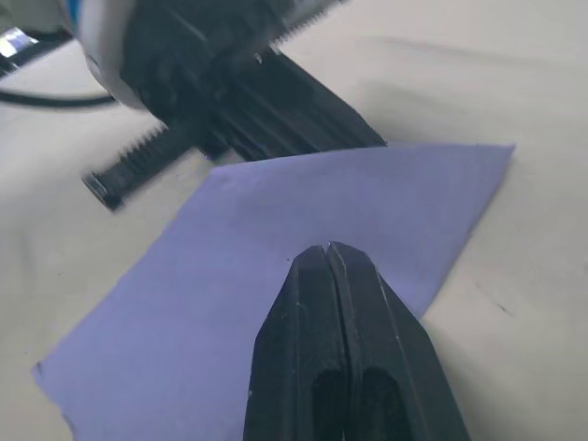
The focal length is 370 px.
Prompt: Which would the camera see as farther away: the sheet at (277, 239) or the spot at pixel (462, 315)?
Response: The sheet at (277, 239)

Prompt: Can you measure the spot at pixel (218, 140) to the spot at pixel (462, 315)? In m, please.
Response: 0.091 m

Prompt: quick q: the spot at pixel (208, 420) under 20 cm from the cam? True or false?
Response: True

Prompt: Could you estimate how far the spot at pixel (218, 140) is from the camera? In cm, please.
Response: 12.6 cm

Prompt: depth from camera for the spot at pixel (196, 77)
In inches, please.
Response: 4.3 in

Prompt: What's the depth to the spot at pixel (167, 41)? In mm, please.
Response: 104 mm

